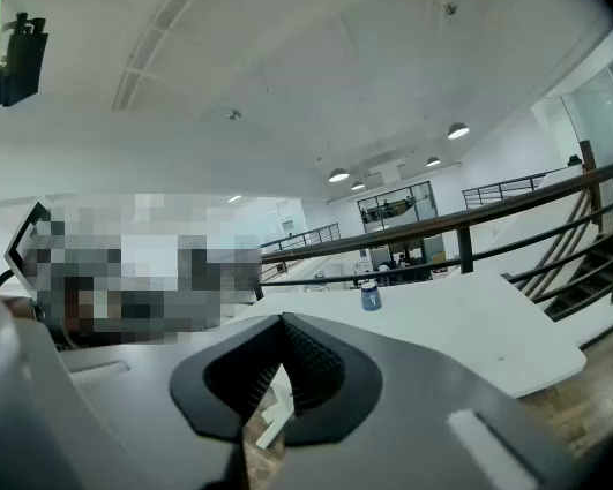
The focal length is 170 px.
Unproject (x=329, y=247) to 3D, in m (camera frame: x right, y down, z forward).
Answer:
(0.141, 0.015, 1.066)

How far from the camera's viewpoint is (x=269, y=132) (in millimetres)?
3270

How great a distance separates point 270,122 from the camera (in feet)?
10.057

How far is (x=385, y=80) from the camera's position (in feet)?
8.841

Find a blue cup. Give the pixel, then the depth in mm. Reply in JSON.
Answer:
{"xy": [371, 298], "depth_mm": 686}

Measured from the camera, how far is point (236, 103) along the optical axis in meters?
2.286

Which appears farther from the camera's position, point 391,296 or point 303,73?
point 303,73

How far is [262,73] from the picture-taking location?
1.967m

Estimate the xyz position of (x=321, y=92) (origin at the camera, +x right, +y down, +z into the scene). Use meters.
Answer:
(0.396, -3.086, 2.830)

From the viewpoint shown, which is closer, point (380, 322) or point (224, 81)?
point (380, 322)

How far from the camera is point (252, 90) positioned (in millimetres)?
2198

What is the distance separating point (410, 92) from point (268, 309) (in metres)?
5.251

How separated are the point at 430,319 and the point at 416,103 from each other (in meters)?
5.403

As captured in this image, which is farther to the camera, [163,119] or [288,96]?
[288,96]

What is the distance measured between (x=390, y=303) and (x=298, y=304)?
46.0cm

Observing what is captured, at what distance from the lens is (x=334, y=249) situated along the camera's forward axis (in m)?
1.055

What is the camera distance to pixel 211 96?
76.59 inches

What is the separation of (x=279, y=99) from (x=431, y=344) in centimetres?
384.5
